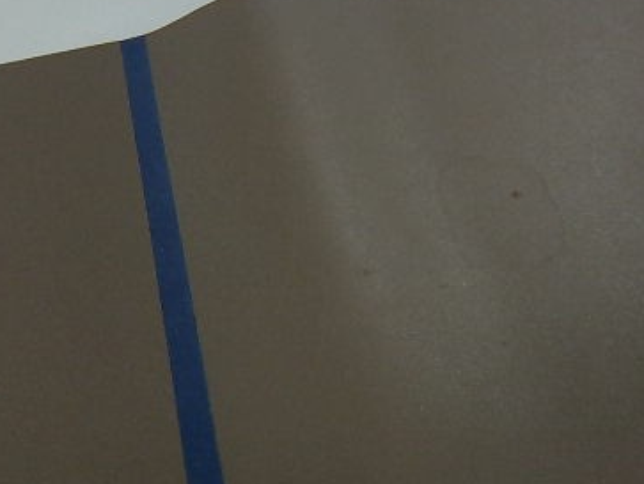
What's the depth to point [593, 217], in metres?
Roughly 0.279 metres.
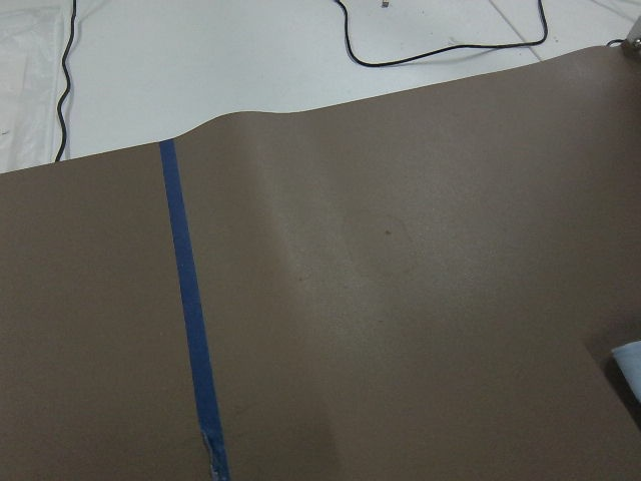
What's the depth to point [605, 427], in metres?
Roughly 0.223 metres.
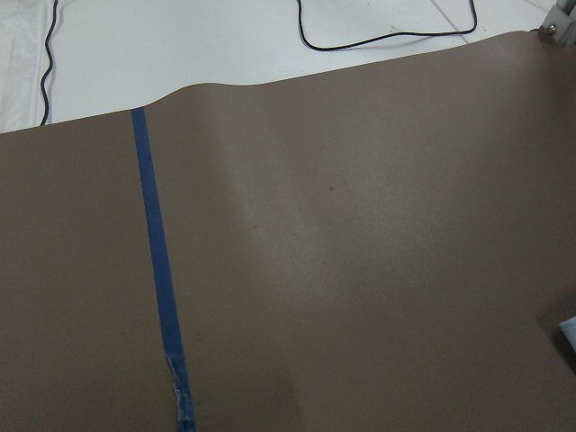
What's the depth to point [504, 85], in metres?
Roughly 0.350 metres.
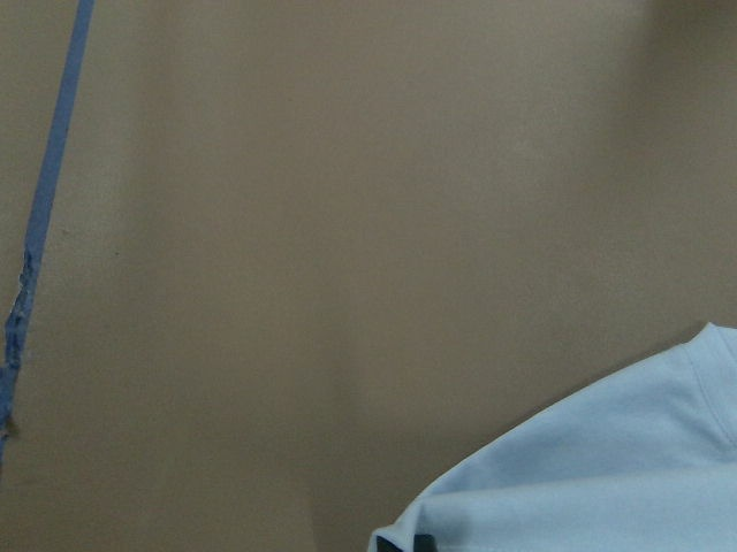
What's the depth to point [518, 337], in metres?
Roughly 0.238 metres.
